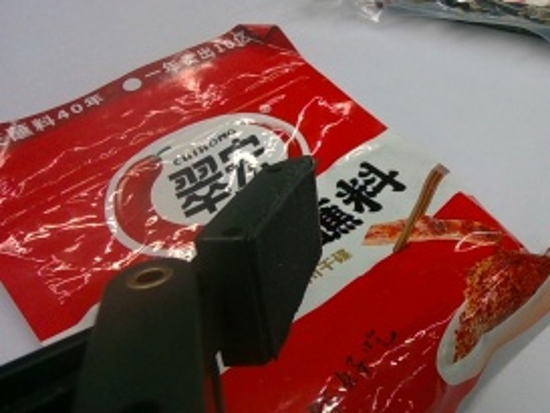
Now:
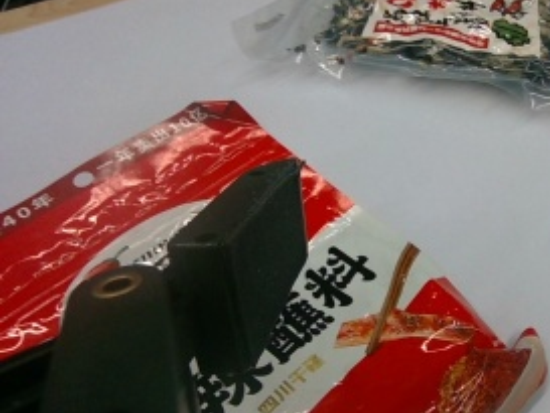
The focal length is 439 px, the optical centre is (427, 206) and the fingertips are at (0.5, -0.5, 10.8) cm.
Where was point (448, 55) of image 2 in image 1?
[485, 3]
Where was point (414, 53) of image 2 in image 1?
[452, 0]
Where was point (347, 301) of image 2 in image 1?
[377, 207]
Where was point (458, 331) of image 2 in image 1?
[485, 235]
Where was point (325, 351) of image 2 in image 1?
[353, 247]
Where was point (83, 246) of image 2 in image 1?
[129, 143]
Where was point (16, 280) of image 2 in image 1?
[67, 165]
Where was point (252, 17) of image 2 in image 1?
out of view
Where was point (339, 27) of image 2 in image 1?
out of view
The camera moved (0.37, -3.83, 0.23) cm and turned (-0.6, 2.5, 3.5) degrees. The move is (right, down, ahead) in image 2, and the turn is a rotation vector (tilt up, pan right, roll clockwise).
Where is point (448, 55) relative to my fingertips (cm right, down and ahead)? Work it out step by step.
Match in image 1: (485, 3)
Lens distortion: small
Corrected for the turn = (485, 3) rotated by (0.6, -2.5, -3.5) degrees = (453, -4)
Disparity in y = -4 - 55 = -59 px
Pixels from centre = -4 - 206 = -210 px
Depth = (focal length · move down - pixels from centre · move ahead) / disparity = (439 · (-3.83) - (-210) · 0.23) / (-59) = (-1681.37 - (-48.3)) / (-59) = -1633.07 / (-59) = 27.7 cm
Right of the camera = (x - centre x) · depth / focal length = (448 - 427) · 27.7 / 439 = 1.3 cm
Down from the camera = (y - centre y) · depth / focal length = (55 - 206) · 27.7 / 439 = -9.5 cm
From the fingertips = (right, down, depth) - fingertips = (1.3, -9.5, 27.7) - (0.5, -0.5, 10.8) = (0.8, -9.0, 16.9) cm
If I closed now, would that point be between the fingertips? no
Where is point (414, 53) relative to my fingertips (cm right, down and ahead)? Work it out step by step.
Match in image 1: (452, 0)
Lens distortion: small
Corrected for the turn = (452, 0) rotated by (0.6, -2.5, -3.5) degrees = (420, -6)
Disparity in y = -6 - 53 = -59 px
Pixels from centre = -6 - 206 = -212 px
Depth = (focal length · move down - pixels from centre · move ahead) / disparity = (439 · (-3.83) - (-212) · 0.23) / (-59) = (-1681.37 - (-48.76)) / (-59) = -1632.61 / (-59) = 27.7 cm
Right of the camera = (x - centre x) · depth / focal length = (414 - 427) · 27.7 / 439 = -0.8 cm
Down from the camera = (y - centre y) · depth / focal length = (53 - 206) · 27.7 / 439 = -9.7 cm
From the fingertips = (right, down, depth) - fingertips = (-0.8, -9.7, 27.7) - (0.5, -0.5, 10.8) = (-1.3, -9.2, 16.9) cm
If I closed now, would that point be between the fingertips? no
